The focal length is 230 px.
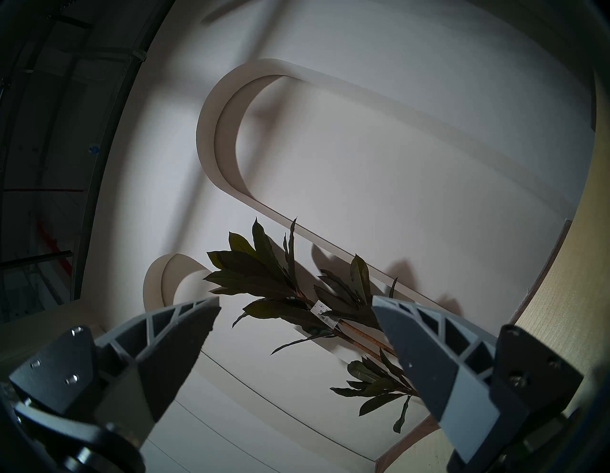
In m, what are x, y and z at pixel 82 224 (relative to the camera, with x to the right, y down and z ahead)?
(-1.889, -0.092, 1.729)

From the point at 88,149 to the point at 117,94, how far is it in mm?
499

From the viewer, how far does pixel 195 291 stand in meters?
1.690

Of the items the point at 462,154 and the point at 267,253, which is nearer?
the point at 267,253

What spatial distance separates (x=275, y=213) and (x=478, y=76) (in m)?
1.281

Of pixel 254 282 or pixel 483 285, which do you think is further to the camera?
pixel 483 285

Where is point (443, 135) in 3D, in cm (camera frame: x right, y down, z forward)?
(71.8, -49.8, 106.8)

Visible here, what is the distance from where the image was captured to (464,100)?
927 mm

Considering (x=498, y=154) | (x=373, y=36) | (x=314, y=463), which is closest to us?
(x=498, y=154)

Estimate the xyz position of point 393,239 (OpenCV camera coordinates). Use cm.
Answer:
(51.9, 2.2, 126.4)

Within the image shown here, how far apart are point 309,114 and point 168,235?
1182mm

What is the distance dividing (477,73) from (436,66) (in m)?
0.201

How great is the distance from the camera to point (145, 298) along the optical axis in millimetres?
1654

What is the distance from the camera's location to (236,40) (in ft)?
3.976

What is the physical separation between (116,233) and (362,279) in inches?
72.80

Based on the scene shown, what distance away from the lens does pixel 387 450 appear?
4.562 ft

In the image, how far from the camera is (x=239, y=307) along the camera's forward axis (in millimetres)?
1575

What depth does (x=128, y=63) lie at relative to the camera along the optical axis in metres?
1.418

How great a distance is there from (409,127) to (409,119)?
0.062 metres

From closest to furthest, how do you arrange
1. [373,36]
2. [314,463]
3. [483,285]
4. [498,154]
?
[498,154]
[373,36]
[483,285]
[314,463]

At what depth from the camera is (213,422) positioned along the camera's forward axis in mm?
1587

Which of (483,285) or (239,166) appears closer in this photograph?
(483,285)

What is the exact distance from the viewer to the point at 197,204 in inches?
54.82
